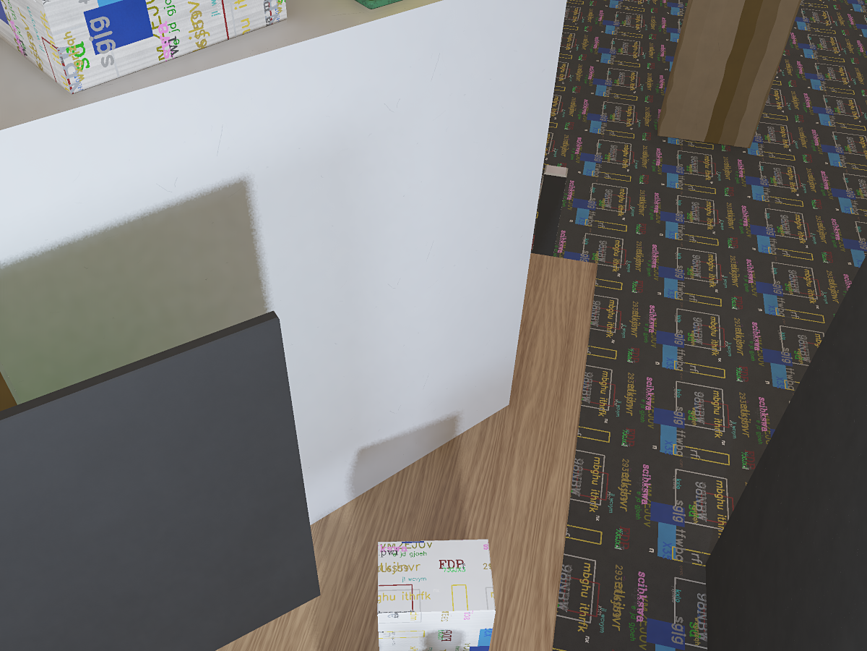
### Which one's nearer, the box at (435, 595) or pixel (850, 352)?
the box at (435, 595)

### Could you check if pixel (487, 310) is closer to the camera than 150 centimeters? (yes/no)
yes

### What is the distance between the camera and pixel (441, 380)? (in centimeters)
88.5 centimeters

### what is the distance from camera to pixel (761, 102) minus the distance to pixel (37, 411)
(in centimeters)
238.2 centimeters

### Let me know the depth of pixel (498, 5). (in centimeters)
61.7 centimeters

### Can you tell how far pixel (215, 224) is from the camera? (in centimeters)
57.0 centimeters

